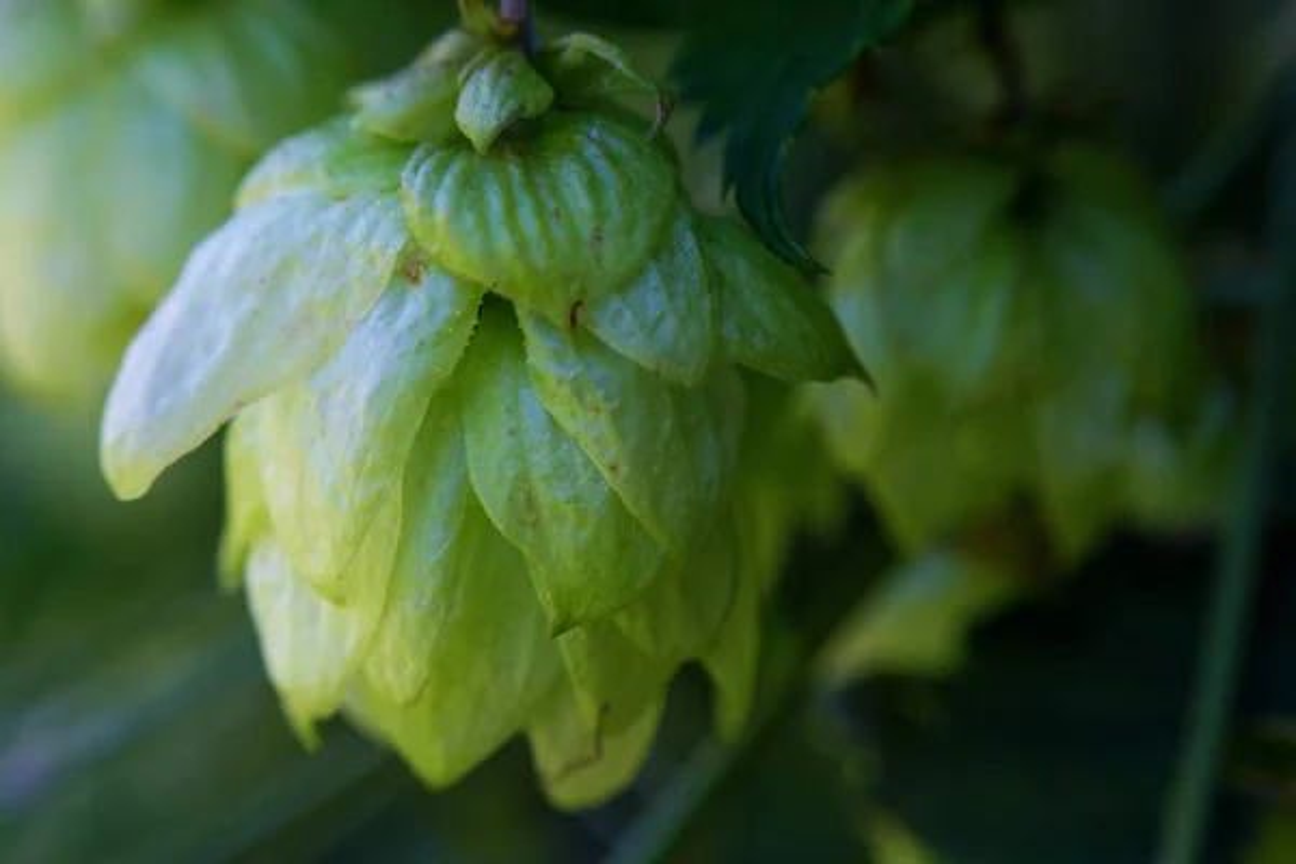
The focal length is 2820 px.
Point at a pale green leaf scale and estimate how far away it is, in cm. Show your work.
Pixel: (359, 420)
Edges: (290, 558), (441, 273)
Apparent size = √((441 - 290)² + (558 - 273)²) = 323 px
Real size ≈ 1.6 cm
Distance = focal length × real size / apparent size = 2820 × 1.6 / 323 = 14.0 cm
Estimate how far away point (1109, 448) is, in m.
0.181
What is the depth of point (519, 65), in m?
0.144
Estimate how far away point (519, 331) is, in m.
0.143
